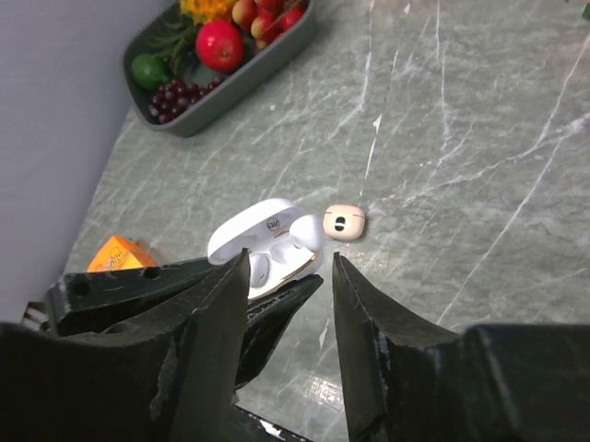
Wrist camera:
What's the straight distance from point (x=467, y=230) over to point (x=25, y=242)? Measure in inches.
Approximately 27.7 in
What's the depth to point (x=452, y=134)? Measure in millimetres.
Approximately 468 mm
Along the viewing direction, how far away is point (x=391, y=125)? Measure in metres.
Approximately 0.502 m
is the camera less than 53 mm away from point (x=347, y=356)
Nope
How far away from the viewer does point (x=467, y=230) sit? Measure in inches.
Approximately 16.8 in
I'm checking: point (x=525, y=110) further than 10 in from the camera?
Yep
